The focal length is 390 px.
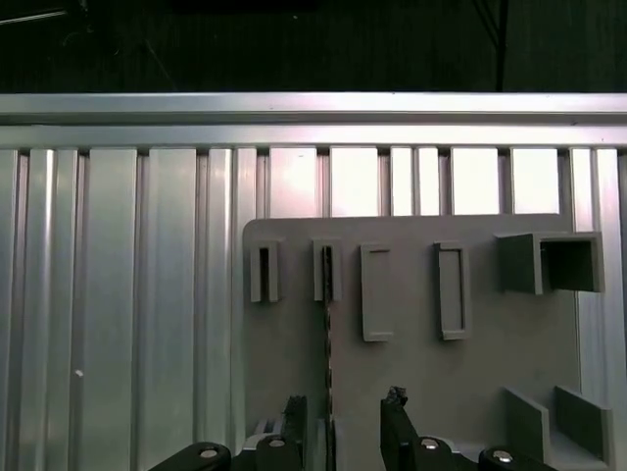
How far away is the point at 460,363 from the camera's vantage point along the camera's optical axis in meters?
0.24

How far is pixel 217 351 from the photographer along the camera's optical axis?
247mm

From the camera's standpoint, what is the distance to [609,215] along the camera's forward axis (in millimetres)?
253

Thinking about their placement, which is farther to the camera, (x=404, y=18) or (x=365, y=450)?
(x=404, y=18)

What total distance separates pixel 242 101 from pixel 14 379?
0.23m

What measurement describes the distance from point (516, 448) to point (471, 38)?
3.711 feet

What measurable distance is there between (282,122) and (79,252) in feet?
0.52

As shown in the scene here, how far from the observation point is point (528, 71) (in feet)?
3.49

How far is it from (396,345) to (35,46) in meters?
1.32

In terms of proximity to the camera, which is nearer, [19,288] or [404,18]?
[19,288]

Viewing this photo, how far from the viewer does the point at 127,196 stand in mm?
252

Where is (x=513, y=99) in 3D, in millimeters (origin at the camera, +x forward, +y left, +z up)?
(255, -134, 93)

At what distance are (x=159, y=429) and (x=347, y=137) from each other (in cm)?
22.2

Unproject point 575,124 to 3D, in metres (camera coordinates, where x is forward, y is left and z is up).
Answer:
(0.256, -0.176, 0.078)

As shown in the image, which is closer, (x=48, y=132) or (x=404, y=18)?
(x=48, y=132)

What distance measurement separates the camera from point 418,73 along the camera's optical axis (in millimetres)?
1061

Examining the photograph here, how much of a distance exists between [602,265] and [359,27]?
1057mm

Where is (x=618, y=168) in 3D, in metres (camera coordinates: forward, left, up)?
(0.256, -0.205, 0.048)

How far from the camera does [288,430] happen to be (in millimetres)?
126

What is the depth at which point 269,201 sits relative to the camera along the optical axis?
25.2 centimetres

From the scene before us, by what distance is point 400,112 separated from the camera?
25.4 cm
